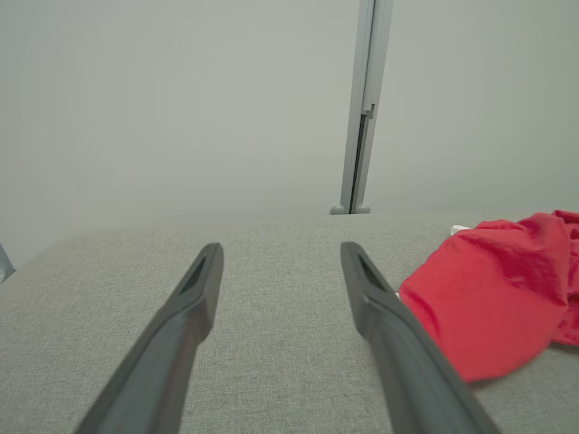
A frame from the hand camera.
### Tell which is farther away: the garment at [530, 290] or pixel [14, 194]. Tell me briefly.
Pixel [14, 194] is the more distant one.

### Tell which is farther away: pixel [41, 20] or pixel [129, 292]. Tell me briefly.
Pixel [41, 20] is the more distant one.

### Tell which is farther away: pixel [503, 173] or pixel [64, 82]. Tell me briefly.
Pixel [503, 173] is the more distant one.

### Tell me the distance between the camera and pixel [297, 29]. Tell me briefly.
Maybe 63.2 centimetres.

### Let me know the depth of pixel [191, 49]. Tell me briefly.
Depth: 63.0 centimetres.

### How far are pixel [41, 20] and the garment at [530, 290] from each other? Tell me briefly.
89.9 centimetres

